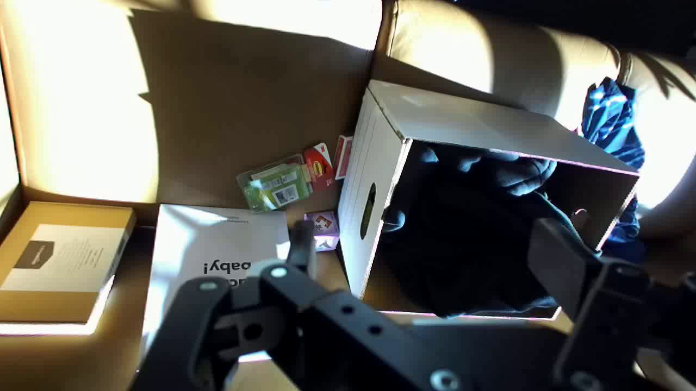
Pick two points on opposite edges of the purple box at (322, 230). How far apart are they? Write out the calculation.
Actual span: about 8.3 cm
Edge pixels: (319, 212), (326, 250)
Apparent span = sqrt((326 - 319)^2 + (250 - 212)^2) = 39 px
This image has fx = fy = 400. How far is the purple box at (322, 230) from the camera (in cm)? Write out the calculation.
Depth = focal length * actual span / apparent span = 400 * 8.3 / 39 = 85.1 cm
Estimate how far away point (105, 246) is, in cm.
65.0
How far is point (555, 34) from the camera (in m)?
0.84
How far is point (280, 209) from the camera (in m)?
0.80
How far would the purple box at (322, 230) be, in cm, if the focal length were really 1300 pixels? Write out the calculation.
Depth = focal length * actual span / apparent span = 1300 * 8.3 / 39 = 276.7 cm
